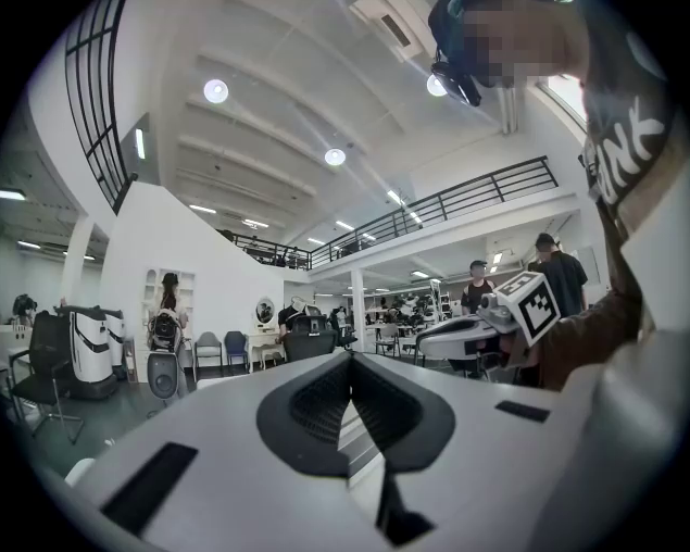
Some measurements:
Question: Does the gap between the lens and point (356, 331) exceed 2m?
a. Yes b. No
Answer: a

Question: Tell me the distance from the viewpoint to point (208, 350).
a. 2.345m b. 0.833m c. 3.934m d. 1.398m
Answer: a

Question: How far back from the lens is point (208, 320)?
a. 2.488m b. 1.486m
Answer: a

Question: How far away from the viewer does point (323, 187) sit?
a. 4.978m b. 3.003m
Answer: a

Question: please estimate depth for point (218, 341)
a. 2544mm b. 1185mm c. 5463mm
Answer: a

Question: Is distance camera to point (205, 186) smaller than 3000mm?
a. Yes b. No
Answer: b

